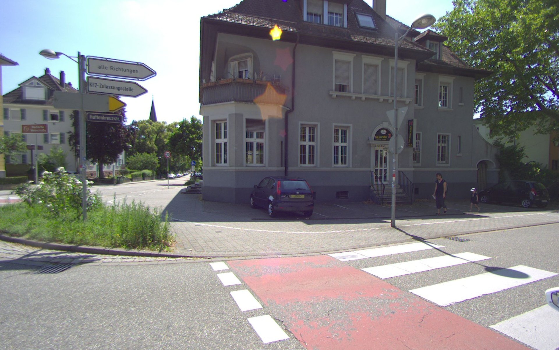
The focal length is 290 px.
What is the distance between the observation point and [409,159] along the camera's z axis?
1744 cm

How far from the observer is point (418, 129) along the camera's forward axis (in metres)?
19.4

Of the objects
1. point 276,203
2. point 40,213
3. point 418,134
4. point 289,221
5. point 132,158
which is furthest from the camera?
point 132,158

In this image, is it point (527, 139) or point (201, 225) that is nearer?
point (201, 225)

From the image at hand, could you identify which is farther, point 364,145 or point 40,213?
point 364,145

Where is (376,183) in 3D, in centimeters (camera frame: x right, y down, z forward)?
(546, 33, 1662)

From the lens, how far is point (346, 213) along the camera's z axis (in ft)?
38.0

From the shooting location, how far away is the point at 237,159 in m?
13.7

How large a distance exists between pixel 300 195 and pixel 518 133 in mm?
28267

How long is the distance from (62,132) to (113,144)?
6790 millimetres

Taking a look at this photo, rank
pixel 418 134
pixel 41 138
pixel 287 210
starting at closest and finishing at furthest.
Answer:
pixel 287 210, pixel 418 134, pixel 41 138

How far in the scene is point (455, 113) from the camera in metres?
20.3

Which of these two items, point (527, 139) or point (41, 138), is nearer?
point (527, 139)

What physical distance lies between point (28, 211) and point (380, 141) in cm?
1550

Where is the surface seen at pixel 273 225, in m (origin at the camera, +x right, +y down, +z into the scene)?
(-0.24, 1.35, 8.40)

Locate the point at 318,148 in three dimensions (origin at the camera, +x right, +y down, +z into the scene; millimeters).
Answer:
(1981, -1530, 15645)

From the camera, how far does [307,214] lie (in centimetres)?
1070

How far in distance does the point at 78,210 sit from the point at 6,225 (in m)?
1.62

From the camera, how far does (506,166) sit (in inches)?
828

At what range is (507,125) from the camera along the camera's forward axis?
930 inches

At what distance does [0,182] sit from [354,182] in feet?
86.9

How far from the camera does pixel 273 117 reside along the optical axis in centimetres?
1408

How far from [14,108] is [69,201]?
1777 inches
